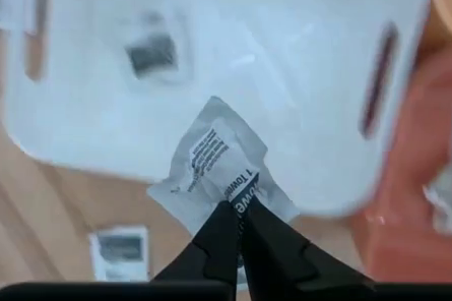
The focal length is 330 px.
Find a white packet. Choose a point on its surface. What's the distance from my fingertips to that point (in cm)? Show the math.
Where the fingertips would meet: at (236, 211), depth ≈ 10.9 cm
White packet: at (218, 166), depth ≈ 10.6 cm
Ahead = object depth - fingertip depth = 10.6 - 10.9 = -0.3 cm
Right of the fingertips ≈ -0.6 cm
Down from the fingertips ≈ -1.5 cm
Total distance = sqrt(ahead^2 + right^2 + down^2) = sqrt((-0.3)^2 + (-0.6)^2 + (-1.5)^2) = 1.6 cm
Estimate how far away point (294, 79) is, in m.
0.228
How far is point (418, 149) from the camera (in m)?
0.225
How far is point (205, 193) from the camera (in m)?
0.108
